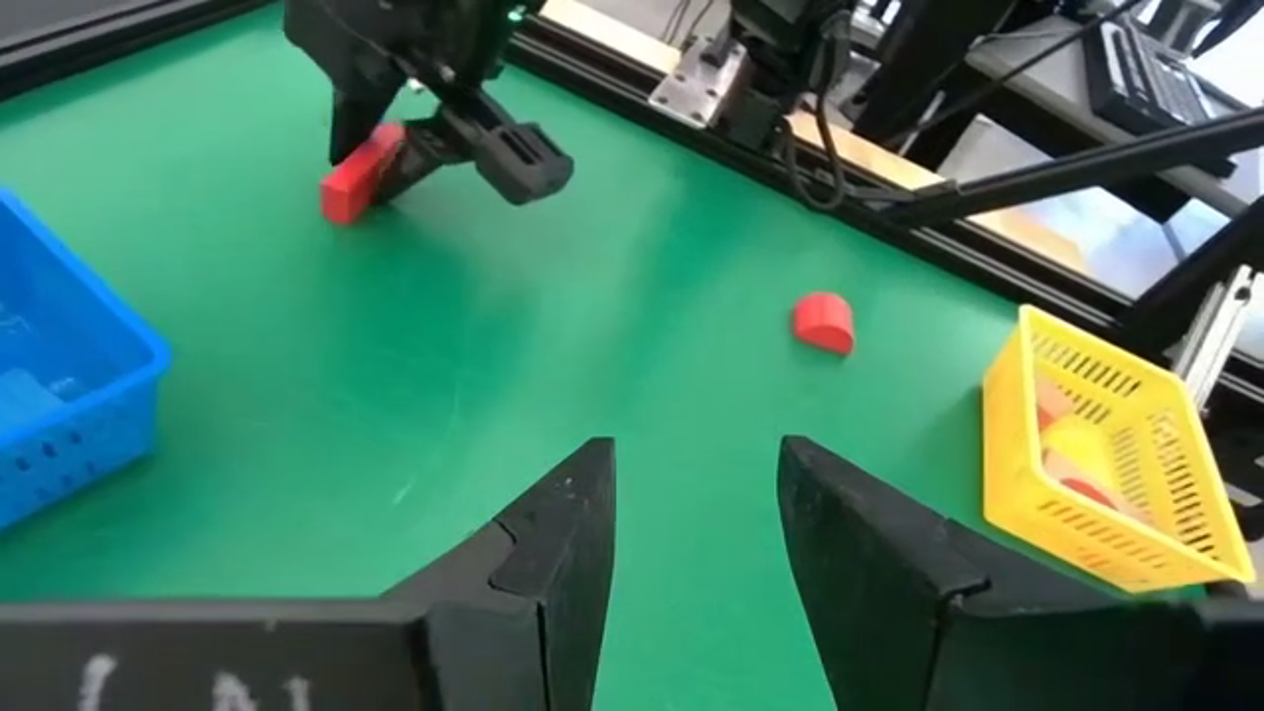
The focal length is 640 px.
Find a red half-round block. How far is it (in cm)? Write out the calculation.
Position in the image: (822, 309)
Edge pixels: (794, 323), (852, 323)
Apparent span = 852 − 794 = 58 px
Real span ≈ 3.5 cm
Depth = focal length × real span ÷ apparent span = 640 × 3.5 ÷ 58 = 38.6 cm
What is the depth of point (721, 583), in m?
0.281
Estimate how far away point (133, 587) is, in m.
0.214
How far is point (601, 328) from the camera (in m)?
0.359
